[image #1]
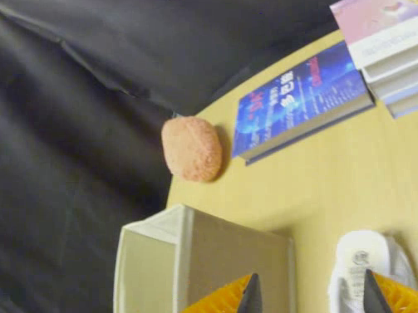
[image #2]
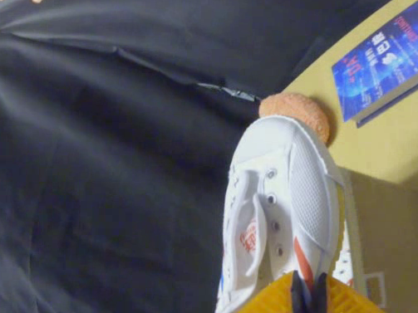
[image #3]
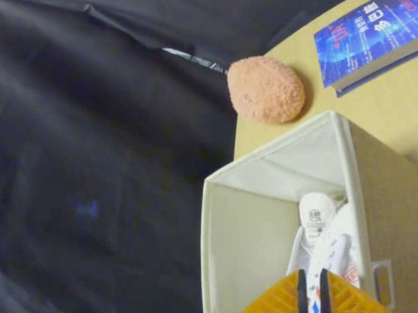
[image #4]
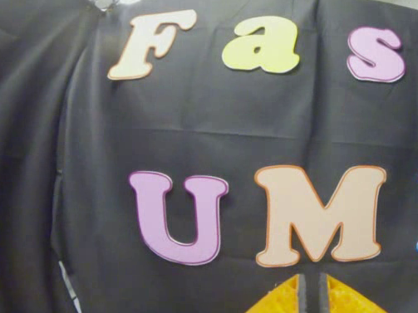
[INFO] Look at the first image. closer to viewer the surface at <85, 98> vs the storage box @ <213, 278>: the storage box @ <213, 278>
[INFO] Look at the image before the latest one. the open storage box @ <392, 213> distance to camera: 0.156 m
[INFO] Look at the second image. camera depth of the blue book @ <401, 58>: 0.322 m
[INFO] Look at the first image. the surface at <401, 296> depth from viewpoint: 0.084 m
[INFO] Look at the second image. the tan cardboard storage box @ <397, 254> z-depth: 0.192 m
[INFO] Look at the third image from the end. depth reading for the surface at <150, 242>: 0.640 m
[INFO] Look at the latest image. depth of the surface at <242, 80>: 0.724 m
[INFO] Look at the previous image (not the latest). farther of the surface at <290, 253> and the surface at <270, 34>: the surface at <270, 34>
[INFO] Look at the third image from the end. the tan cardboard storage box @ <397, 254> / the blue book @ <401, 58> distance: 0.342 m
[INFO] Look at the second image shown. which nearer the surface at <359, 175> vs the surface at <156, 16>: the surface at <359, 175>
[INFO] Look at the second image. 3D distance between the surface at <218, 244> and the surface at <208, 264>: 0.067 m
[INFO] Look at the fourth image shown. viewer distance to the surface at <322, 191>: 0.622 m
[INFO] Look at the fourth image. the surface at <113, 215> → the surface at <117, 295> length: 0.301 m
